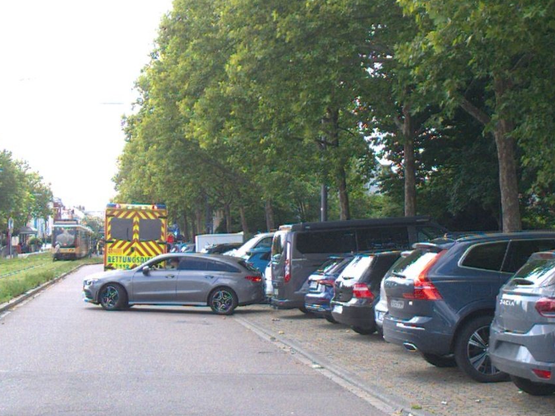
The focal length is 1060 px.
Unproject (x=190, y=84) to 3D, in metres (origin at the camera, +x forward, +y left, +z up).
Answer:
(29.54, 2.41, 3.26)

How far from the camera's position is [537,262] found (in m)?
10.8

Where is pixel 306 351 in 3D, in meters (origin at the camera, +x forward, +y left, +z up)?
(16.20, -0.44, -2.09)

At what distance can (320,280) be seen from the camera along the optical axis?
21.0m

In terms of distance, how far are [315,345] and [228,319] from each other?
707 cm

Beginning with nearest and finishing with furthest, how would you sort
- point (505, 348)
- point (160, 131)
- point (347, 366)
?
point (505, 348), point (347, 366), point (160, 131)

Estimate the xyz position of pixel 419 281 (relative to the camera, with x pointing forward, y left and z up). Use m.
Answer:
(12.47, -1.65, -0.82)

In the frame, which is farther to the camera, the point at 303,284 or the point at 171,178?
the point at 171,178

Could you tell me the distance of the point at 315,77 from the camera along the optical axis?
25061 millimetres

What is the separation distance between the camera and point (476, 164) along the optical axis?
3552cm

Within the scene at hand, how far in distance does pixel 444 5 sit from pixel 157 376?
19.0ft

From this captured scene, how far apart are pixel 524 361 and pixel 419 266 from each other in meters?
2.65

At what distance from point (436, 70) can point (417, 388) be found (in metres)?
11.1

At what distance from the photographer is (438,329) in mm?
12306

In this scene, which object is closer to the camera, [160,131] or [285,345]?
[285,345]

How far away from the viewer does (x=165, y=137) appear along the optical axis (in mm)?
64598

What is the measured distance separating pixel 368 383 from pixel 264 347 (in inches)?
197

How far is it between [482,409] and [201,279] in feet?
52.7

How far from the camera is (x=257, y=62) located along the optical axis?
82.1 feet

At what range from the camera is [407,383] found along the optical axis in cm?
1240

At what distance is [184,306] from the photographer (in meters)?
28.7

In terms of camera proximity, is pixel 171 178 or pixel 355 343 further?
pixel 171 178

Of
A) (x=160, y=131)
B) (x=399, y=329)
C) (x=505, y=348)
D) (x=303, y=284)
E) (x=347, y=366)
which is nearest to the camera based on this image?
(x=505, y=348)
